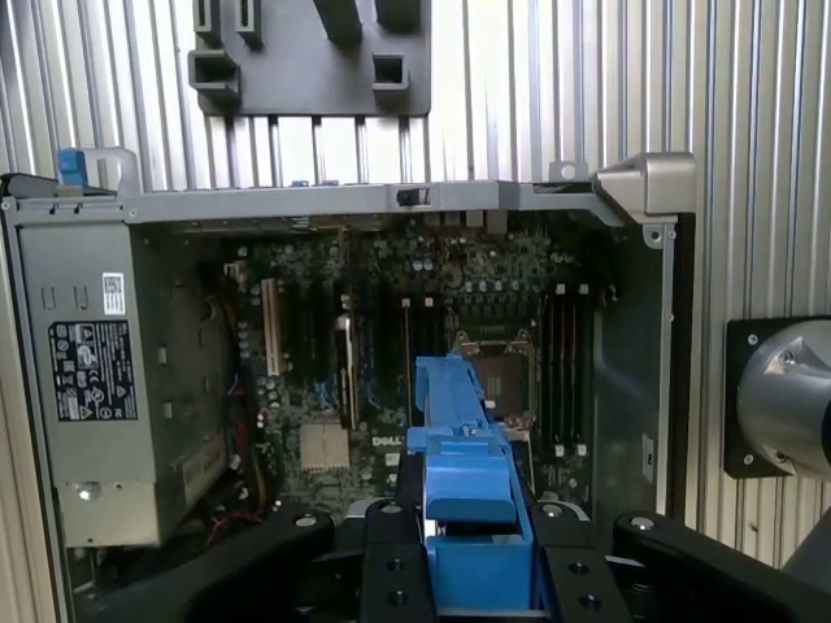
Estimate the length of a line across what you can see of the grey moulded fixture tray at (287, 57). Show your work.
Physical span ≈ 19.7 cm
Edges: (190, 57), (429, 57)
Span in pixels = 429 - 190 = 239 px
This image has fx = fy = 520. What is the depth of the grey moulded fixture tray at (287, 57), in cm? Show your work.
Depth = focal length × physical span / span in pixels = 520 × 19.7 / 239 = 42.9 cm
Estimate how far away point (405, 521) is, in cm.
10.8
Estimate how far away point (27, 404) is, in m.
0.324
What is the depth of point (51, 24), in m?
0.441
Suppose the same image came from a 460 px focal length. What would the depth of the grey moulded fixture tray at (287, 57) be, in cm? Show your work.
Depth = focal length × physical span / span in pixels = 460 × 19.7 / 239 = 37.9 cm
